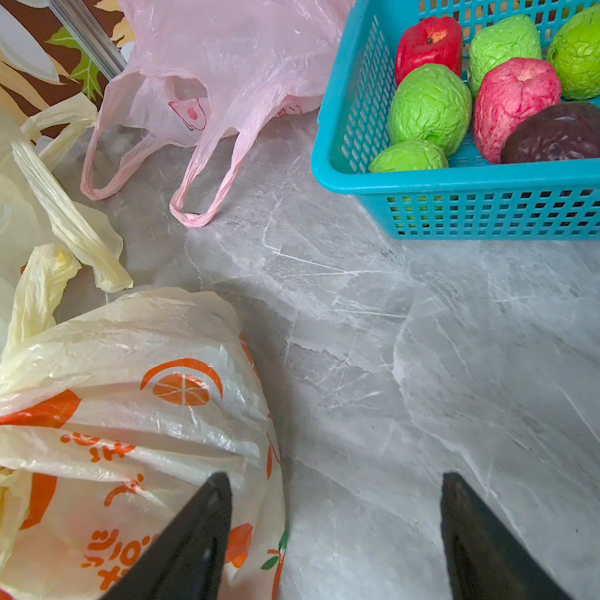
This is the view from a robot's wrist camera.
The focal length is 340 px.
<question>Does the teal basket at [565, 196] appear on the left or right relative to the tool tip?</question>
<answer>Right.</answer>
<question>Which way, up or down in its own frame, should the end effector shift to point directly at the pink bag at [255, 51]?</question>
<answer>Up.</answer>
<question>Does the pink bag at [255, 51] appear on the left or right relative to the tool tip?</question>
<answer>Left.</answer>
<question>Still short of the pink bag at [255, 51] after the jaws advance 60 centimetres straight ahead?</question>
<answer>No.</answer>
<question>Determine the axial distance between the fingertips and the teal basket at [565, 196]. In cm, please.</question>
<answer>15.2 centimetres.</answer>
